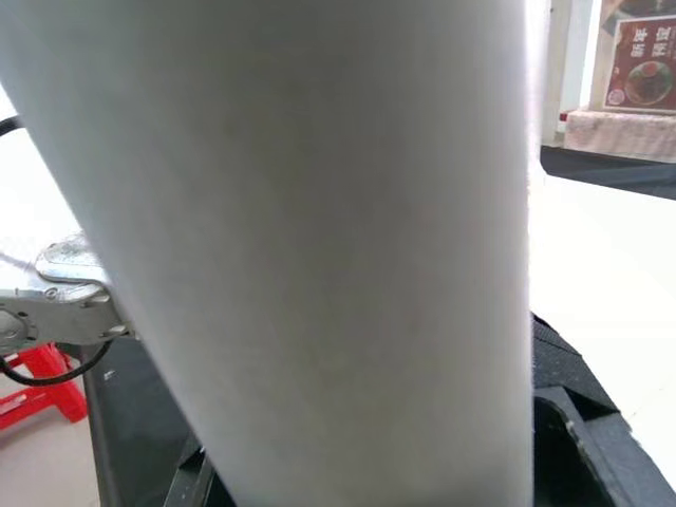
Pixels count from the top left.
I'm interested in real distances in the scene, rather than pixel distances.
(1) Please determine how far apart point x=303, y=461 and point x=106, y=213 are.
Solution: 4.3 cm
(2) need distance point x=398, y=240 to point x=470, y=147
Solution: 1.3 cm
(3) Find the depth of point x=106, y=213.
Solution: 5.1 cm
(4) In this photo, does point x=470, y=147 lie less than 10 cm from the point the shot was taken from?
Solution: yes
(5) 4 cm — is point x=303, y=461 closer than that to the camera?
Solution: no
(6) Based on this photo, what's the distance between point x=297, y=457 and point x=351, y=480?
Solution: 0.9 cm
